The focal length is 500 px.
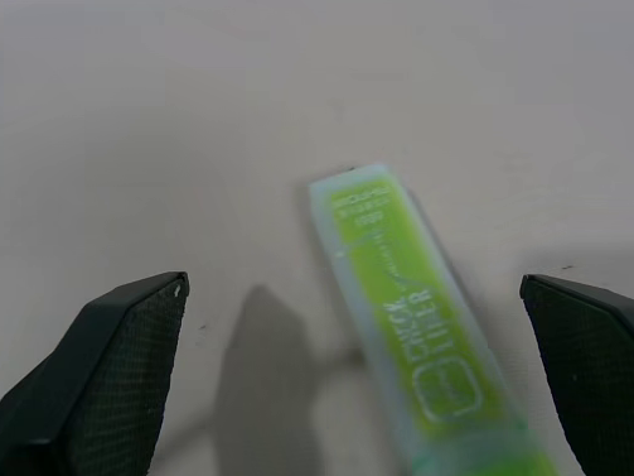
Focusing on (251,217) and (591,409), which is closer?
(591,409)

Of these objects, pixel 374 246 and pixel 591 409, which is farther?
pixel 374 246

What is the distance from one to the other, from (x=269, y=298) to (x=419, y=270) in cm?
3.8

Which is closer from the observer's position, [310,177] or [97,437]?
[97,437]

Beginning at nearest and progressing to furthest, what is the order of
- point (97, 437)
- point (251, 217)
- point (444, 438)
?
point (97, 437), point (444, 438), point (251, 217)

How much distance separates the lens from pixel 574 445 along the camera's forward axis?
0.080m

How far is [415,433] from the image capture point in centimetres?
9.6

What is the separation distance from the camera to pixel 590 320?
78mm

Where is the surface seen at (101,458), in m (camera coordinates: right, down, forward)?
(-0.028, 0.029, 0.063)

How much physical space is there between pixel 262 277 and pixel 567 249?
79 millimetres

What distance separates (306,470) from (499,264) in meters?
0.067

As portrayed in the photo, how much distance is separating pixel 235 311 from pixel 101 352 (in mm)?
60

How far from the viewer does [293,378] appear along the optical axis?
11.2 centimetres

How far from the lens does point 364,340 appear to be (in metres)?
0.112

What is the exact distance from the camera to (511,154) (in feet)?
0.479

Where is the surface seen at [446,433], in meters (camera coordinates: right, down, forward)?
(0.025, 0.038, 0.094)

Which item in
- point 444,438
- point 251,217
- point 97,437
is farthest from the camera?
point 251,217

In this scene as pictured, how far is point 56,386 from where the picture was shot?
0.200ft

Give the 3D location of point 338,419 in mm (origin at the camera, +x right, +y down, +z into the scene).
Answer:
(5, 39, 105)

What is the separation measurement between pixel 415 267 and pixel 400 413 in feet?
0.115

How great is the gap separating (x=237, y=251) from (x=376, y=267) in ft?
0.126

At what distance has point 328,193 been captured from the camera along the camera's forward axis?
13.8 cm

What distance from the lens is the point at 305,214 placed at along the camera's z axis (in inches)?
5.47
